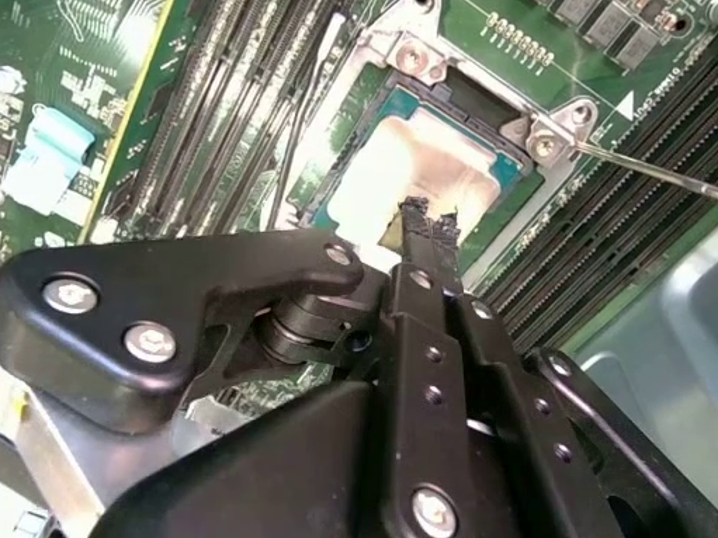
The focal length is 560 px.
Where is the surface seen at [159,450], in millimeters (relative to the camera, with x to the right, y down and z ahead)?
(-25, 23, 70)

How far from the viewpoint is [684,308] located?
17.9 centimetres

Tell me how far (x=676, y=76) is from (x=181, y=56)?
5.40 inches

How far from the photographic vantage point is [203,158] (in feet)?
0.573

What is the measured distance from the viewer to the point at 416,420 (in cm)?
7.4

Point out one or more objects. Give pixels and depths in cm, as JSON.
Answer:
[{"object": "thin locking lever", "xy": [683, 184], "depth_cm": 12.1}]

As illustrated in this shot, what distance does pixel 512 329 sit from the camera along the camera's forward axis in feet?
0.669

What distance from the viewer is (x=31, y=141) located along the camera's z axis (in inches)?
6.91

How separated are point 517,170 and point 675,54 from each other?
0.052 metres

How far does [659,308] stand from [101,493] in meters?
0.182

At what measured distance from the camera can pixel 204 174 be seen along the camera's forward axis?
0.178 meters

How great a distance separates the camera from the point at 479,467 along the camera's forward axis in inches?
3.24

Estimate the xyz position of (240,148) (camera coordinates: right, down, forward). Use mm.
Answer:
(-36, -37, 173)

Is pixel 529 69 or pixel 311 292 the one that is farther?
pixel 529 69

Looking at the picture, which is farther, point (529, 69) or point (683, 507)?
point (529, 69)

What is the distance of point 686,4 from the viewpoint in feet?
0.473

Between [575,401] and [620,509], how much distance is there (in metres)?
0.021
